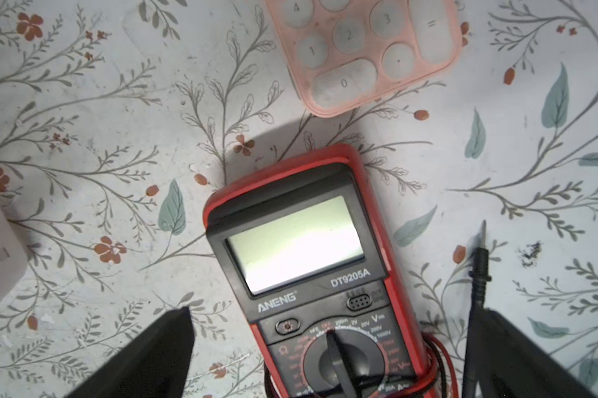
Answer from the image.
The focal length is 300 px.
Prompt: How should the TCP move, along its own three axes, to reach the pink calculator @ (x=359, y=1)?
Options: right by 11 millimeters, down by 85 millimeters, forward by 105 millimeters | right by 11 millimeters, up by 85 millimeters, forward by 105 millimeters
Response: right by 11 millimeters, up by 85 millimeters, forward by 105 millimeters

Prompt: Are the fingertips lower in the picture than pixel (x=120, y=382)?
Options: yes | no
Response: no

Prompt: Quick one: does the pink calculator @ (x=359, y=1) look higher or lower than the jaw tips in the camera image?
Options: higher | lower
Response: higher

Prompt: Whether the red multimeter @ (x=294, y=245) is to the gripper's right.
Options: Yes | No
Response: No

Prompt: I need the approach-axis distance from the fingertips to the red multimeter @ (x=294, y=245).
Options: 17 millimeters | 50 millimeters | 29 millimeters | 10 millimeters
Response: 50 millimeters

